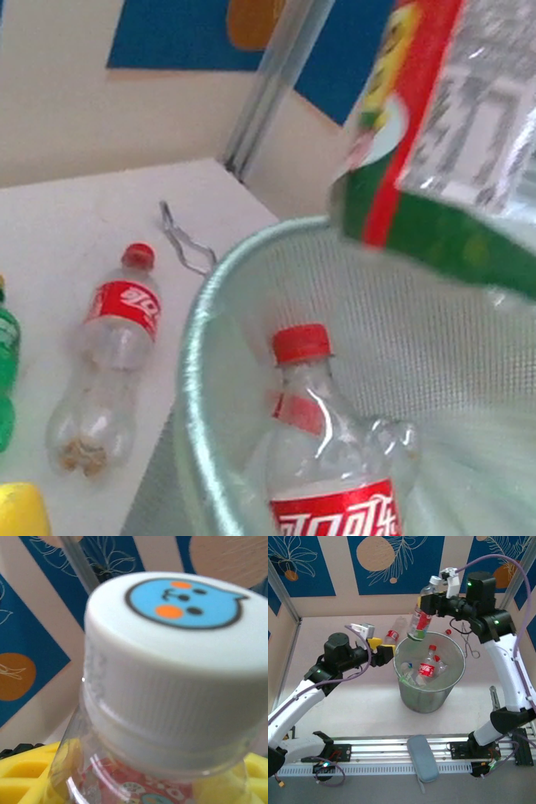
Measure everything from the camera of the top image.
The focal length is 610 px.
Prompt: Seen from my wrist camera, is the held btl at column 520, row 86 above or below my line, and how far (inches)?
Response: up 2.2 in

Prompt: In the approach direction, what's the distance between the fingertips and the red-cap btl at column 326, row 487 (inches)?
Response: 5.7 in

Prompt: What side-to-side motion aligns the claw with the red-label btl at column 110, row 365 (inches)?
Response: left 5.5 in

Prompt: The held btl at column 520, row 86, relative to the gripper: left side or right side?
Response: right

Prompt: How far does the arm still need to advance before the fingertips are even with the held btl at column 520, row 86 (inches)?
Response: 2.4 in

